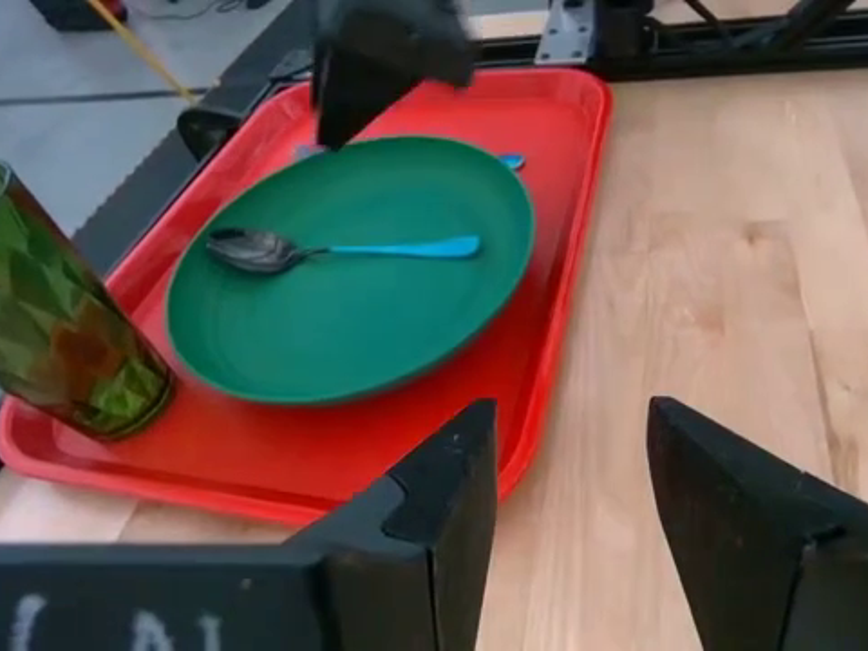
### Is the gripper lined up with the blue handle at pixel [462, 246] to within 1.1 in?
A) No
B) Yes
A)

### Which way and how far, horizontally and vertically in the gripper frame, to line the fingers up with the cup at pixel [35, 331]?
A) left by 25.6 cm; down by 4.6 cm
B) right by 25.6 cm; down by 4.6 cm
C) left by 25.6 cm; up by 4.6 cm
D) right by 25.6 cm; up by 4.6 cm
A)

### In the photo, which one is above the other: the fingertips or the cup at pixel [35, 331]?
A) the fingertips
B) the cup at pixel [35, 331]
B)

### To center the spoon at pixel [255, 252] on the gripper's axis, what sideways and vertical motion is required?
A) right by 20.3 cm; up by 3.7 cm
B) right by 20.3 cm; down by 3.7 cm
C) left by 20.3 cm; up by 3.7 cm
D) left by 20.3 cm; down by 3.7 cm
D)

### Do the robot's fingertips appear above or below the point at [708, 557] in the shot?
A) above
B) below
A)

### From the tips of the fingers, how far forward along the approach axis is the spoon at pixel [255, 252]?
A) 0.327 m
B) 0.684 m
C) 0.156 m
A)

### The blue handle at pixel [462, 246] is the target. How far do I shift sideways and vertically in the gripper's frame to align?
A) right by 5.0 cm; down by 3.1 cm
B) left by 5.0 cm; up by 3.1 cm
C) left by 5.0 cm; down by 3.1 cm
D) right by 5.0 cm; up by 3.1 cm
C)

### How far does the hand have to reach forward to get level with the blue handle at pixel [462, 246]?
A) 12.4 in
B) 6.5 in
A)

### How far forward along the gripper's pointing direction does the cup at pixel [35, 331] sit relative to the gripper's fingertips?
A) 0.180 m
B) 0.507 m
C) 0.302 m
A)

